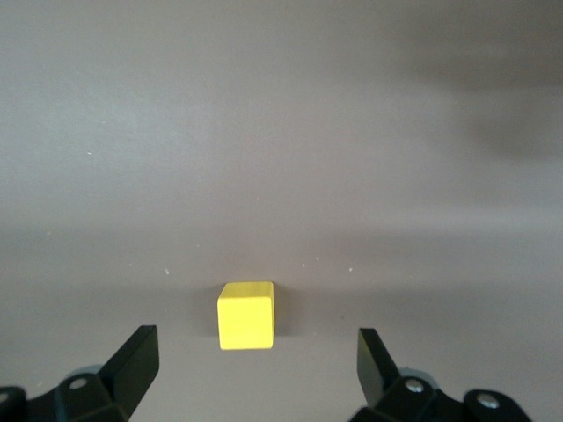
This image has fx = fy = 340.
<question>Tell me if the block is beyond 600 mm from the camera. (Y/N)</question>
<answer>N</answer>
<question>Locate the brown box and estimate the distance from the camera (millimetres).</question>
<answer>This photo doesn't show any brown box.</answer>
